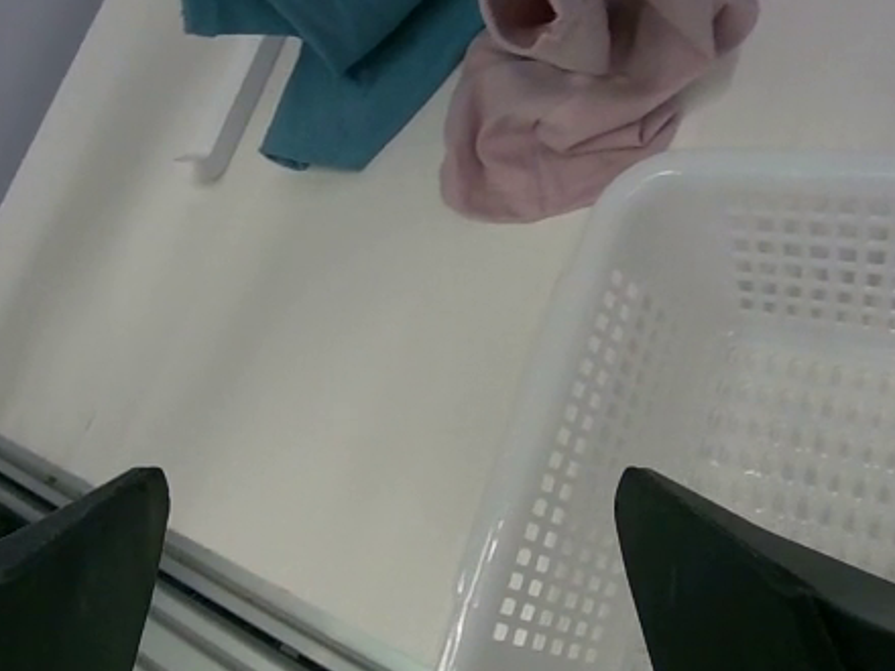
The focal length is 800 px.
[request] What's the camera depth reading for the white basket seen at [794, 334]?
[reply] 37.6 cm
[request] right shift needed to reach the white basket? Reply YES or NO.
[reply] YES
